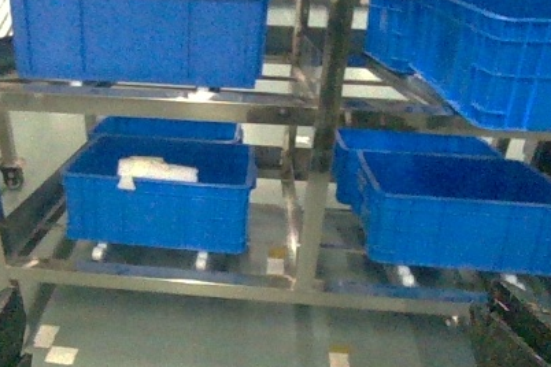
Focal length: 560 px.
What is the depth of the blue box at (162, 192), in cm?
122.7
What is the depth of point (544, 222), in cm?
117.3
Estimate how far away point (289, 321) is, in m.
1.444
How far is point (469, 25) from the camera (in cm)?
85.7
